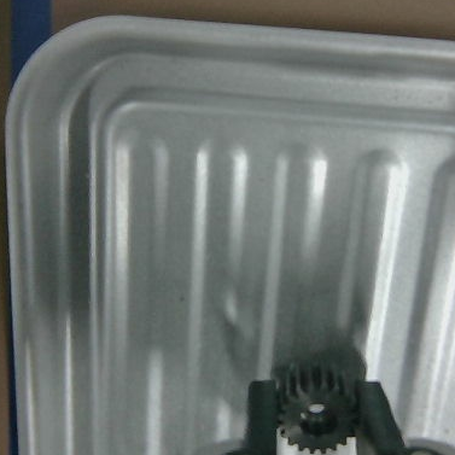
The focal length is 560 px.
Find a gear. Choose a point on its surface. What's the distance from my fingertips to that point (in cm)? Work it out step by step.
Where the fingertips would meet: at (315, 417), depth ~ 16.0 cm
Gear: at (318, 414), depth ~ 14.2 cm
Forward = object depth - fingertip depth = 14.2 - 16.0 = -1.8 cm
Right of the fingertips ~ -0.1 cm
Down from the fingertips ~ -0.7 cm
Total distance = sqrt(forward**2 + right**2 + down**2) = sqrt((-1.8)**2 + (-0.1)**2 + (-0.7)**2) = 1.9 cm
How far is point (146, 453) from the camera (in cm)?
16.6
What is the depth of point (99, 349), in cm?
15.7
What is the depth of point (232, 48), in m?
0.133
